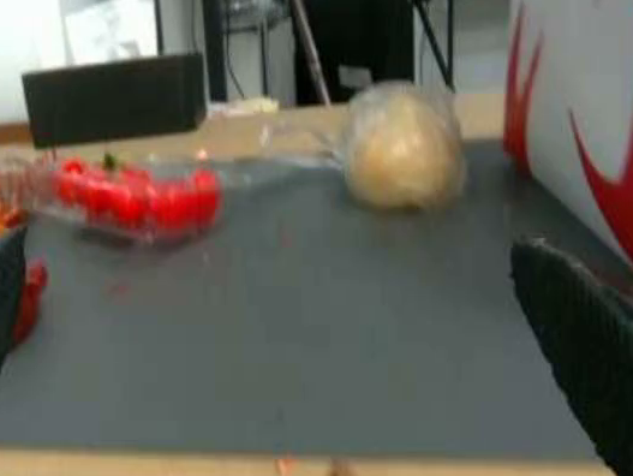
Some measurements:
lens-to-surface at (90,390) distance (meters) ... 0.248
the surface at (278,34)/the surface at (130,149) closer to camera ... surface at (130,149)
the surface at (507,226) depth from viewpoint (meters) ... 0.381
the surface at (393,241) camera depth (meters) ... 0.374
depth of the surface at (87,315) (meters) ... 0.309
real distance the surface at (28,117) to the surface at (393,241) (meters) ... 0.642
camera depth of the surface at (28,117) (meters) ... 0.794
